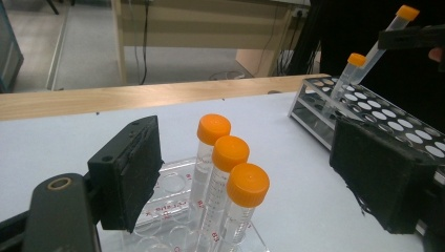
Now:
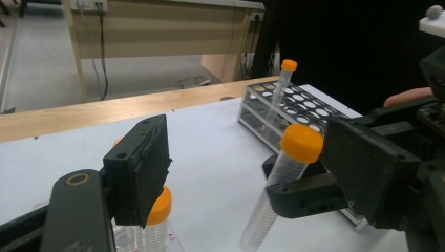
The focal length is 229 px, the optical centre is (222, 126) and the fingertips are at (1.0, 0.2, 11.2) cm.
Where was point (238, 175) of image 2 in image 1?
[293, 170]
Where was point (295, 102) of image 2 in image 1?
[357, 100]
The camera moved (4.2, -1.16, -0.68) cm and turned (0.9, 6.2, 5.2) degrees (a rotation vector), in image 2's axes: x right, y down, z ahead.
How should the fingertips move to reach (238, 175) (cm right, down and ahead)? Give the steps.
Match in image 1: (293, 170)
Lens distortion: small
Without the rotation = (293, 170) rotated by (-0.9, -6.2, -5.2) degrees = (271, 167)
Parallax in x = 271 − 238 = 33 px
Pixels from centre = 271 − 222 = 49 px
Depth = (focal length × move right − pixels from centre × move ahead) ÷ parallax = (229 × 4.2 − 49 × (-0.68)) ÷ 33 = (961.8 − (-33.32)) ÷ 33 = 995.12 ÷ 33 = 30.2 cm
Right of the camera ≈ 2.2 cm
Down from the camera ≈ 6.6 cm
Offset = (right, down, depth) − fingertips = (2.2, 6.6, 30.2) − (1.0, 0.2, 11.2) = (1.2, 6.4, 19.0) cm
Would the fingertips close on that exact spot? no
